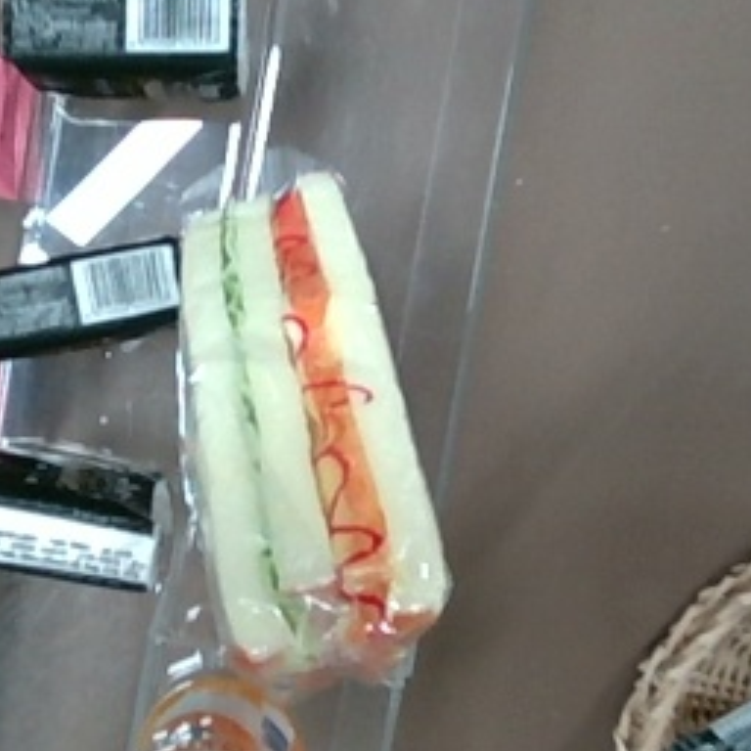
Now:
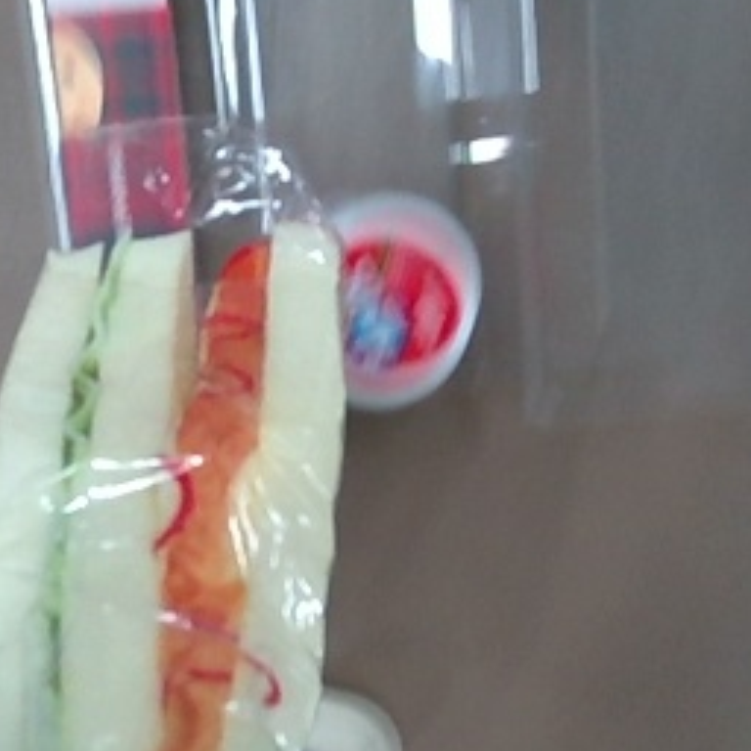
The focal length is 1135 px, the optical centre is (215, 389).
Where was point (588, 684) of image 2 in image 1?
out of view
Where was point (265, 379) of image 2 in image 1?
out of view
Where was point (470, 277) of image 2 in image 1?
out of view
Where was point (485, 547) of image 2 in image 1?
out of view
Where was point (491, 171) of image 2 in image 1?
out of view
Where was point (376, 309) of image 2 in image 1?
out of view
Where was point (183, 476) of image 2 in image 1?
out of view
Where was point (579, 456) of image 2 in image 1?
out of view
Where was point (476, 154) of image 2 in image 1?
out of view
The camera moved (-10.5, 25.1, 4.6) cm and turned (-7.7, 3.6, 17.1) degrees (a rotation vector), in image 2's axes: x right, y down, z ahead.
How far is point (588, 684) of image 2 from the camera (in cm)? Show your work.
In image 1: out of view, so can't triangulate
Estimated depth ≈ 54.2 cm
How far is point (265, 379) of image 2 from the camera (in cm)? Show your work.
In image 1: out of view, so can't triangulate
Estimated depth ≈ 14.8 cm
